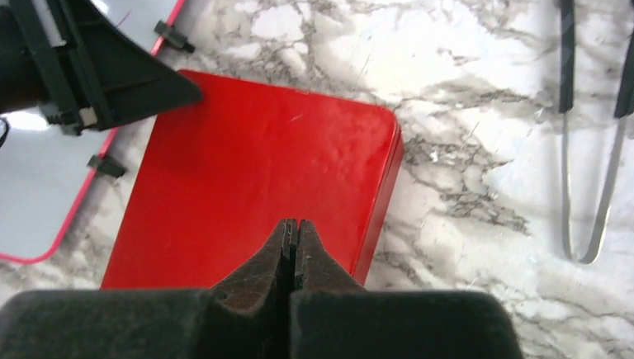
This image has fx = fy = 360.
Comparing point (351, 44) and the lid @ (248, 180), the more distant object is point (351, 44).
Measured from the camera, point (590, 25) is 28.2 cm away.
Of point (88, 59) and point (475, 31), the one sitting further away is point (475, 31).
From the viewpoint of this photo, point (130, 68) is 23.6 cm away.
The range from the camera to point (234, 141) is 27.6 cm.
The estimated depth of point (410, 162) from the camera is 30.4 cm.
